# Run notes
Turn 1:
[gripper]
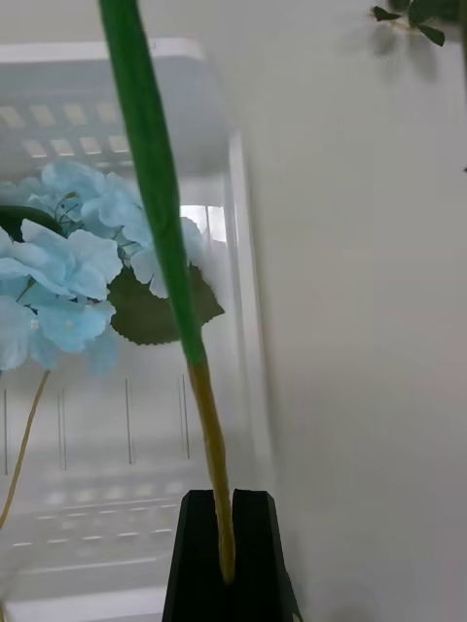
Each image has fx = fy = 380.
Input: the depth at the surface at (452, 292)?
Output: about 373 mm
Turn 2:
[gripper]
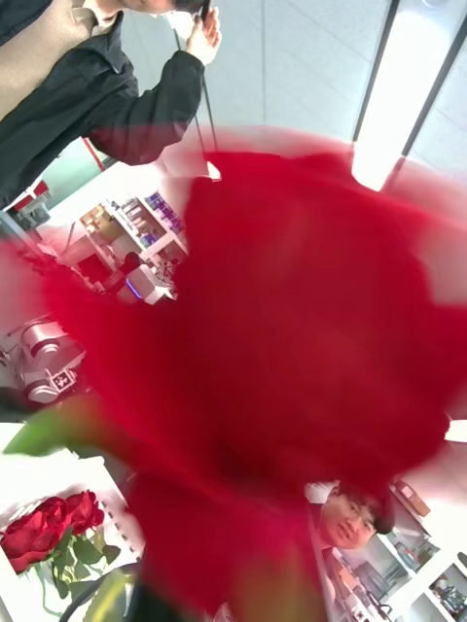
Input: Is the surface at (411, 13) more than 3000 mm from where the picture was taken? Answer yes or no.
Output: no
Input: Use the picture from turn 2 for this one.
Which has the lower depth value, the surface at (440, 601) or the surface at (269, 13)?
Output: the surface at (269, 13)
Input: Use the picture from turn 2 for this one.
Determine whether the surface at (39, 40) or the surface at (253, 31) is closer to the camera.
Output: the surface at (39, 40)
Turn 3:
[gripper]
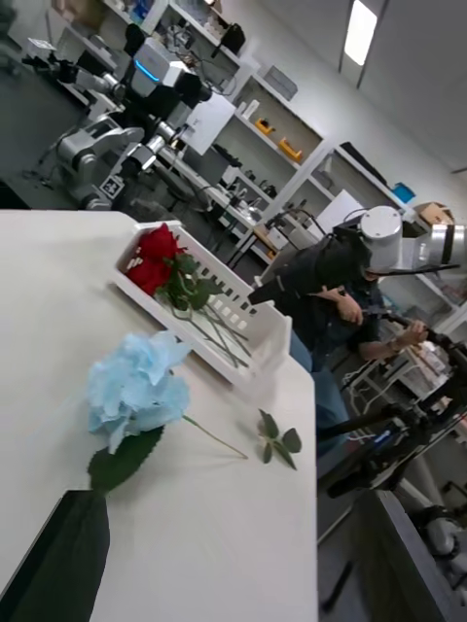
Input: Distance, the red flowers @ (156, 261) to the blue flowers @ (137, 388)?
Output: about 372 mm
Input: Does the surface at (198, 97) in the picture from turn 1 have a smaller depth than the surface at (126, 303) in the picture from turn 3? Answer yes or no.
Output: yes
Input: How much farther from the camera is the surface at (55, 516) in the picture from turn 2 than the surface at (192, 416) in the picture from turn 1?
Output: 267 mm
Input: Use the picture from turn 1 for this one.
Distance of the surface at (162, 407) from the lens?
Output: about 342 mm
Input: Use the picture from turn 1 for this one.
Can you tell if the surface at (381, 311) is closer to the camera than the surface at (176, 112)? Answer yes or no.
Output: no
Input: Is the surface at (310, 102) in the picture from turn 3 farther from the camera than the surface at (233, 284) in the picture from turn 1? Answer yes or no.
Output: yes
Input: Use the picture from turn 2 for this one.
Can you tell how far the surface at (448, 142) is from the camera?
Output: about 1751 mm
